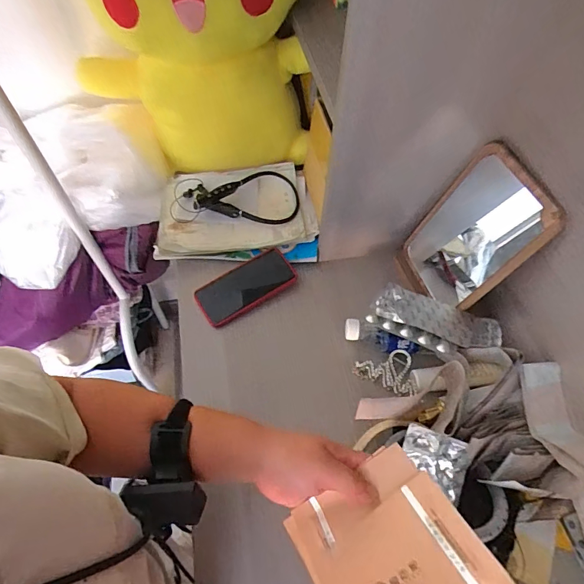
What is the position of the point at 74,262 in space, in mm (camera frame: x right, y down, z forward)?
(-447, -60, 814)

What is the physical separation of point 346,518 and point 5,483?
11.04 inches

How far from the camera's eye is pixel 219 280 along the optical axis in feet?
2.17

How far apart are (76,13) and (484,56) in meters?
0.57

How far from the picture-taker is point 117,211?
2.499 ft

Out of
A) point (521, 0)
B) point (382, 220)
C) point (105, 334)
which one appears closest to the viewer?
point (521, 0)

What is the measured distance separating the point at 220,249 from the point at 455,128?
0.41 m

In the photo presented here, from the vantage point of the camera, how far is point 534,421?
0.51 m

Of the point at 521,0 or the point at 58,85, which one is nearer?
the point at 521,0

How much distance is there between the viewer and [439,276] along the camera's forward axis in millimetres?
849

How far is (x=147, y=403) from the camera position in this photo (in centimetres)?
39.6

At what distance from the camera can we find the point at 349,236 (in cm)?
67.6

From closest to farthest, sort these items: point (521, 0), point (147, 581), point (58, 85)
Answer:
point (147, 581) < point (521, 0) < point (58, 85)

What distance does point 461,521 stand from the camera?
326 mm

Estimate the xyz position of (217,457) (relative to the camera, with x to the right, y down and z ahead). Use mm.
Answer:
(-69, 155, 371)

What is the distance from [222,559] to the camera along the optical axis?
515 mm

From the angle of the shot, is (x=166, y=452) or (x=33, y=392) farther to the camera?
(x=166, y=452)

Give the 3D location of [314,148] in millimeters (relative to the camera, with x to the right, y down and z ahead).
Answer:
(43, -277, 769)

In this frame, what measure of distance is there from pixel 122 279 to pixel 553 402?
867 mm

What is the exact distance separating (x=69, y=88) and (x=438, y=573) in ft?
2.95

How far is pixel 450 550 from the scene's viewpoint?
0.32 meters

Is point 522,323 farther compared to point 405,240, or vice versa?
point 405,240

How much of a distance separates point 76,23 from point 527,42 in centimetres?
63.3
